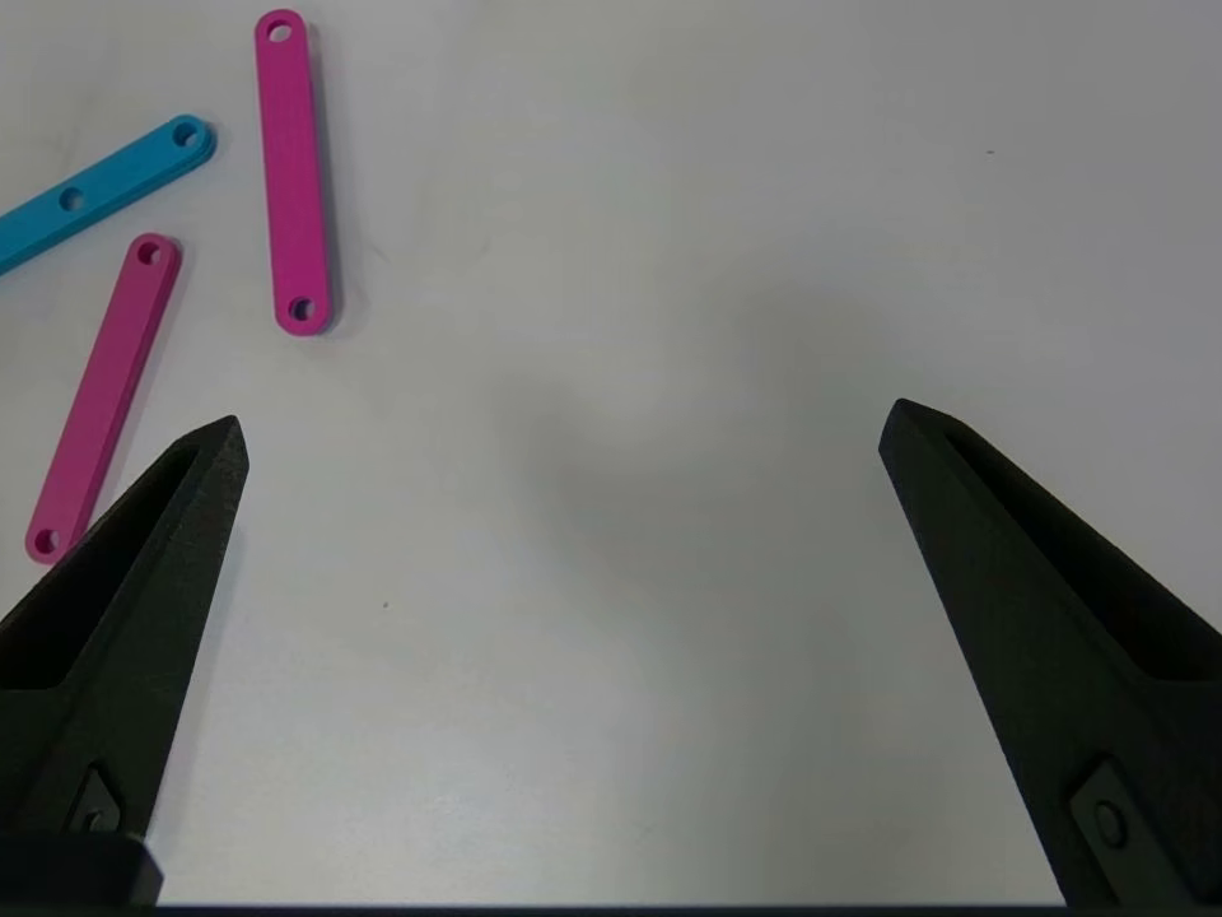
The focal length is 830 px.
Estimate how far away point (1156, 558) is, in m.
0.26
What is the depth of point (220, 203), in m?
0.32
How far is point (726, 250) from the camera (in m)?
0.29
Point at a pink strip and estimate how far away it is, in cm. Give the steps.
Pixel: (84, 450)
Endpoints: (44, 563), (161, 236)
Span in pixels = √((161 - 44)² + (563 - 236)²) = 347 px
True span ≈ 12.9 cm
Depth = focal length · true span / span in pixels = 830 · 12.9 / 347 = 30.9 cm
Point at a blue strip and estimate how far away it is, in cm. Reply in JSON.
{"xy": [175, 148], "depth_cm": 31.5}
